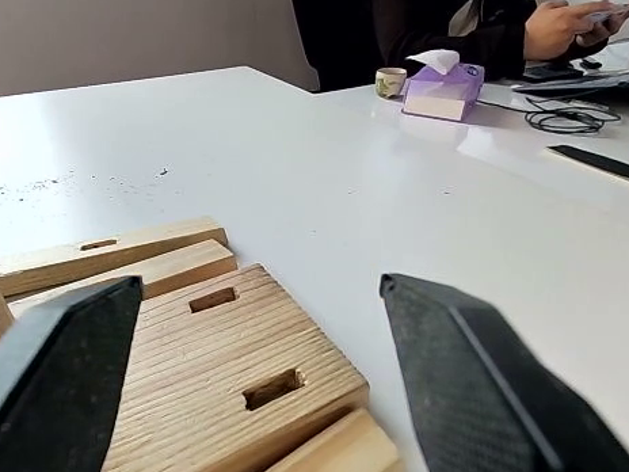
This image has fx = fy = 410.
Distance from camera to pixel (429, 77) minus distance to pixel (363, 258): what is it in mm? Digits only.

329

I need to know which of pixel (198, 270) and pixel (441, 396) is farther from the camera.

pixel (198, 270)

When you look at this picture and think about how far things are from the camera, which would you say is nearer, pixel (393, 425) or pixel (448, 337)?

pixel (448, 337)

What's the range from the camera to pixel (73, 323) in mm? Digits only.

68

Between pixel (448, 337) and pixel (429, 77), what's the distance in mm? Digits only.

704

Compute the norm of the vector from pixel (441, 396) to pixel (363, 258). Measure in mm. Digits only.

300

